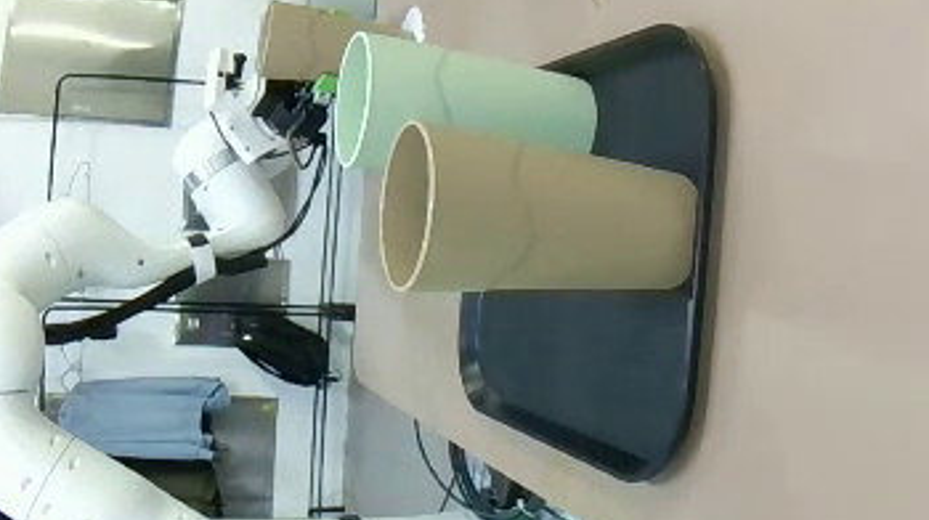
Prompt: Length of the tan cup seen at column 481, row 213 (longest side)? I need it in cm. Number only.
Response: 16.7

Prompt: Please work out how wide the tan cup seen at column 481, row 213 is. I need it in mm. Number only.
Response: 70

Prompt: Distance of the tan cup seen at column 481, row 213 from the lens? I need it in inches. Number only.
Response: 17.3

